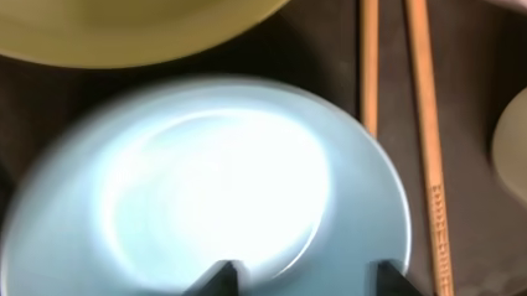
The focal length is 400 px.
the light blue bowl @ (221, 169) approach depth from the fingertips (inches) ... 3
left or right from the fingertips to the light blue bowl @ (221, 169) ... left
